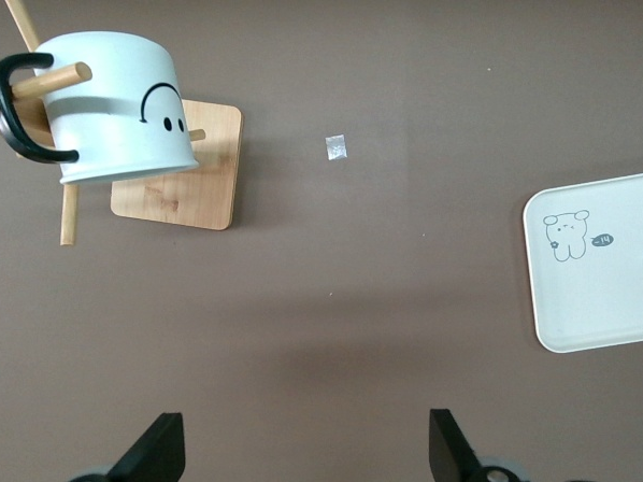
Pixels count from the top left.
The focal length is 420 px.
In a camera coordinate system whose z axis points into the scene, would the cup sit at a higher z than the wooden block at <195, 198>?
no
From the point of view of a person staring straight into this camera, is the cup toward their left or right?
right
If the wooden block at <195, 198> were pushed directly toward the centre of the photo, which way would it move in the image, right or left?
right
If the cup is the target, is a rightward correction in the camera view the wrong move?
yes
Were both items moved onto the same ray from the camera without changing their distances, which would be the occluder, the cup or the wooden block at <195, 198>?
the cup
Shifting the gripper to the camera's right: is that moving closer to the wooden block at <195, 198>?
no
